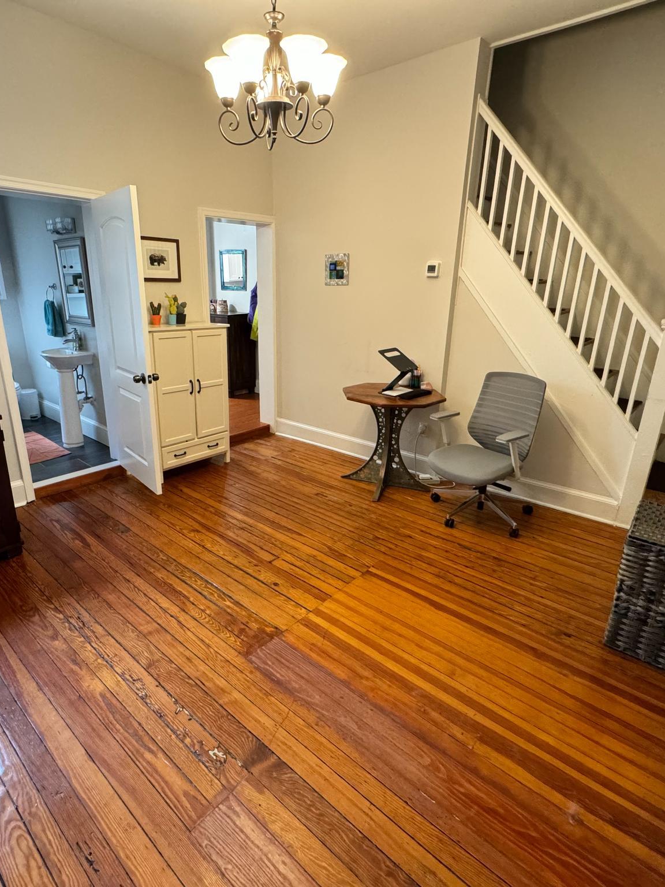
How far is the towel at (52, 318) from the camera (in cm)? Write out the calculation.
Opposite edges: (50, 298), (56, 337)
True span ≈ 36.6 cm
Apparent span = √((56 − 50)² + (337 − 298)²) = 39 px
Focal length ≈ 480 px
Depth = focal length × true span ÷ apparent span = 480 × 36.6 ÷ 39 = 450.5 cm
